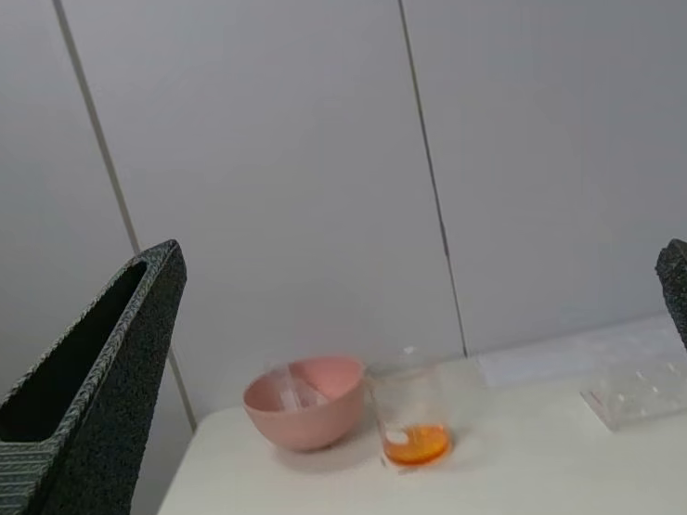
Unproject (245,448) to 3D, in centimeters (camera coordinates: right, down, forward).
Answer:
(-11.8, 23.3, 72.9)

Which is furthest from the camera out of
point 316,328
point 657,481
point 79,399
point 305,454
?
point 316,328

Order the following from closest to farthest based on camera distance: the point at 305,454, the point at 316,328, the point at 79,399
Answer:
the point at 79,399 → the point at 305,454 → the point at 316,328

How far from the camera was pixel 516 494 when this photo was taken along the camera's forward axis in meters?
0.535

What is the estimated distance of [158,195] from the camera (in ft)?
2.605

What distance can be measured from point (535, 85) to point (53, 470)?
2.543 feet

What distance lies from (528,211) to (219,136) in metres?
0.416

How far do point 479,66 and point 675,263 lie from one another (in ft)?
2.251

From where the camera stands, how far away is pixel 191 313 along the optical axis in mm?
833

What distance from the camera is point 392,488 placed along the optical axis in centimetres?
58.8

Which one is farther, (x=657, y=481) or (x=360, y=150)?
(x=360, y=150)

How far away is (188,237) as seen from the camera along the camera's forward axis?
0.807 meters

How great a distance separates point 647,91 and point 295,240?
0.497 m

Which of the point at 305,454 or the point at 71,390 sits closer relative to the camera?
the point at 71,390

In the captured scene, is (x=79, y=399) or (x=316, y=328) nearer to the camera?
(x=79, y=399)

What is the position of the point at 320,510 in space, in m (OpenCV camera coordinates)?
(-0.022, 0.249, 0.582)

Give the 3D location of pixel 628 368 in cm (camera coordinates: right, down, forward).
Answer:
(33.3, 13.0, 67.3)

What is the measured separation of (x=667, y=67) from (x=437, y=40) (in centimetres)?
29.8

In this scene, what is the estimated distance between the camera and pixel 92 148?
78.3cm

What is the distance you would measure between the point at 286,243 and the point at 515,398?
1.161 ft

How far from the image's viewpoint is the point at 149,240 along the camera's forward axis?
0.809 meters

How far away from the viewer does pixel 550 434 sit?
606 mm

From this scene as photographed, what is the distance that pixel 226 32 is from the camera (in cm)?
74.3
